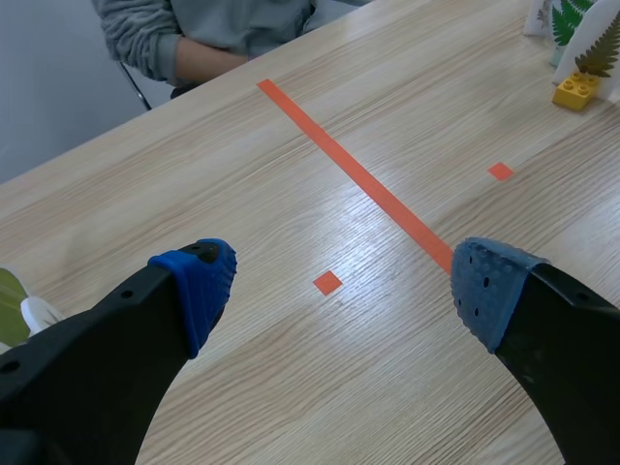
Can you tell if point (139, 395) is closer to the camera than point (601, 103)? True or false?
True.
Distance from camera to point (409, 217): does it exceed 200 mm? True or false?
True.
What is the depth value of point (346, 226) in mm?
387 mm.
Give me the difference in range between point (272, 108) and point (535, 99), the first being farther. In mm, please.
66 mm.
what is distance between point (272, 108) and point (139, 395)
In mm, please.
471 mm.
